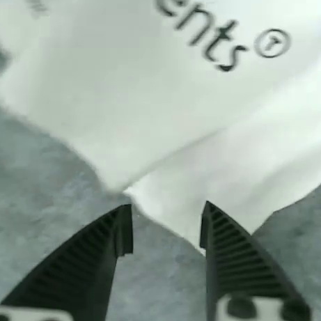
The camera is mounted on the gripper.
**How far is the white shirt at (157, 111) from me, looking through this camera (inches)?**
around 5.5 in

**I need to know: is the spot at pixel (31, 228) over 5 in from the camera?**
yes

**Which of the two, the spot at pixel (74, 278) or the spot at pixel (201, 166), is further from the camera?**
the spot at pixel (201, 166)

